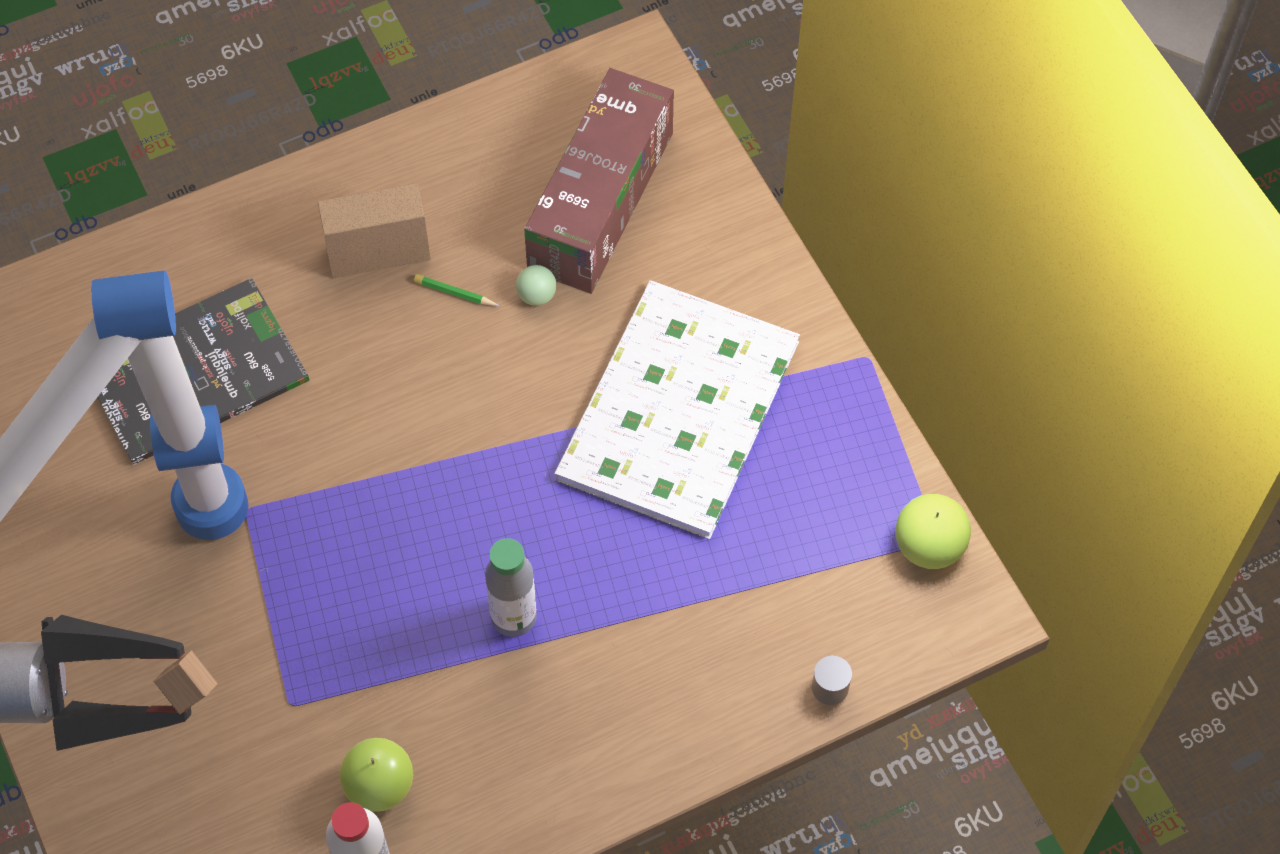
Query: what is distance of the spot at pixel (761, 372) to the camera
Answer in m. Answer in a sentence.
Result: The z-distance from the camera to the spot at pixel (761, 372) is 2.27 m.
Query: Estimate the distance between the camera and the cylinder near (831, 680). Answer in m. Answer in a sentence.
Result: The distance between the lens and the cylinder near (831, 680) is 2.10 m.
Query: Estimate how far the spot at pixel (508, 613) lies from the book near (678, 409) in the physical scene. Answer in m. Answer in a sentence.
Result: The distance of the book near (678, 409) from the spot at pixel (508, 613) is about 0.28 m.
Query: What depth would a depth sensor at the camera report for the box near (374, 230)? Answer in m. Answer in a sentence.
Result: The box near (374, 230) has a depth from the camera of 2.28 m.
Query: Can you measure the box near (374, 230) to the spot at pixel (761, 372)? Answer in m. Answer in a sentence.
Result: The Euclidean distance from the box near (374, 230) to the spot at pixel (761, 372) measures 0.40 m.
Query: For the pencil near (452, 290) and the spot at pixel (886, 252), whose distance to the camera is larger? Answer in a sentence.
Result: Between the pencil near (452, 290) and the spot at pixel (886, 252), the more distant from the lens is the spot at pixel (886, 252).
